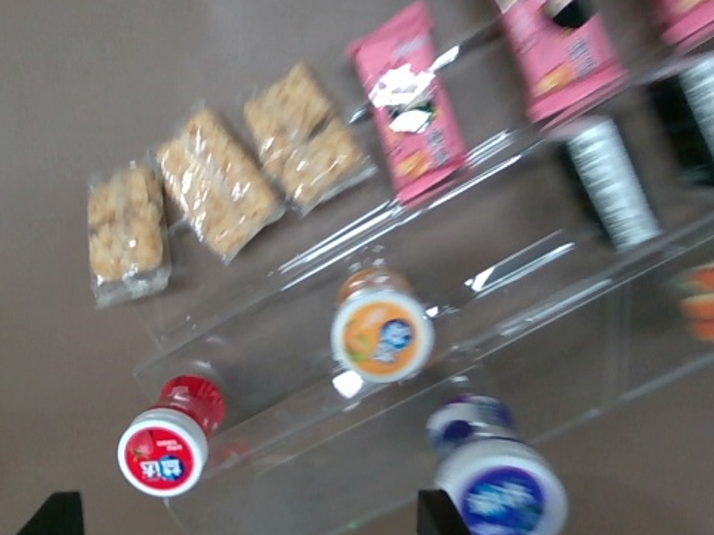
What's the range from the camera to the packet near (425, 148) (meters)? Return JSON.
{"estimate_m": 0.400}
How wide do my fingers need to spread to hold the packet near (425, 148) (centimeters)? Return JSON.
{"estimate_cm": 5.0}
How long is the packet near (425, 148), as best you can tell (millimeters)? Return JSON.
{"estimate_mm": 116}
